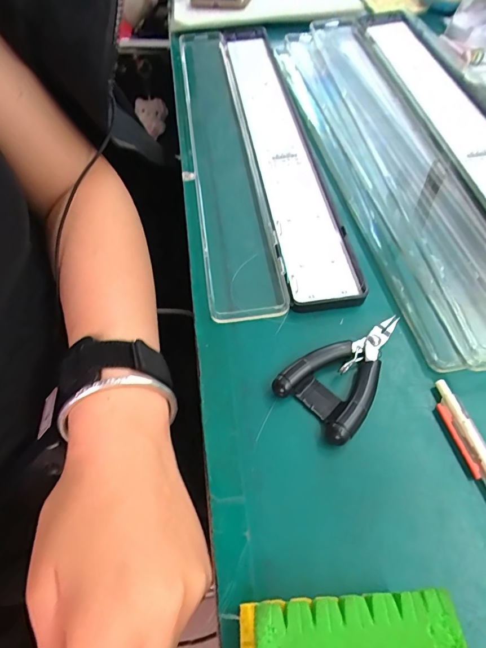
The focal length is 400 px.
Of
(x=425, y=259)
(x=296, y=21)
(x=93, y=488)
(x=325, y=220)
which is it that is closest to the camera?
(x=93, y=488)

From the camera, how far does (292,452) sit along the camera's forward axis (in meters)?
0.228

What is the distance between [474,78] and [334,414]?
405 mm

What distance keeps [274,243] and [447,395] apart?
6.27 inches

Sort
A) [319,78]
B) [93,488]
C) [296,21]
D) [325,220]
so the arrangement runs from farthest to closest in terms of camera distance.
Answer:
1. [296,21]
2. [319,78]
3. [325,220]
4. [93,488]

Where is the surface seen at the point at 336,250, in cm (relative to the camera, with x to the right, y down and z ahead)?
(7.2, -5.7, 30.5)

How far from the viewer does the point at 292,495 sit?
0.214 m

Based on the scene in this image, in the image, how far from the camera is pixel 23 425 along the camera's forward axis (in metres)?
0.289

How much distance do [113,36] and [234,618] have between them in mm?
315

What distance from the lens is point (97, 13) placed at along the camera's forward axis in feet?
0.728

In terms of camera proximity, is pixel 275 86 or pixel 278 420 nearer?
pixel 278 420

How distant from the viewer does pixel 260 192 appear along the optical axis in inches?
13.56

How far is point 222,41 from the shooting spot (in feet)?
1.614

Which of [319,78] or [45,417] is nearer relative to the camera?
[45,417]

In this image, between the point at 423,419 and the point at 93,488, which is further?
the point at 423,419

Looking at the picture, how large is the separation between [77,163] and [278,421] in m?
0.230

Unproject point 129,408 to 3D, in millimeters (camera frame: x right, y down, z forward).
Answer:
(-61, 46, 212)

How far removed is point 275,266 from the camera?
0.299m

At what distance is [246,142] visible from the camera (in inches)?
14.96

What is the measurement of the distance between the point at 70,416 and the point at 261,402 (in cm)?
11.0

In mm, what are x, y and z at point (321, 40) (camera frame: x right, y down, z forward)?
(85, -307, 429)

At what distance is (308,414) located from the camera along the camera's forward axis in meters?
0.239

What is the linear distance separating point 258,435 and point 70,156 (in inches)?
9.12
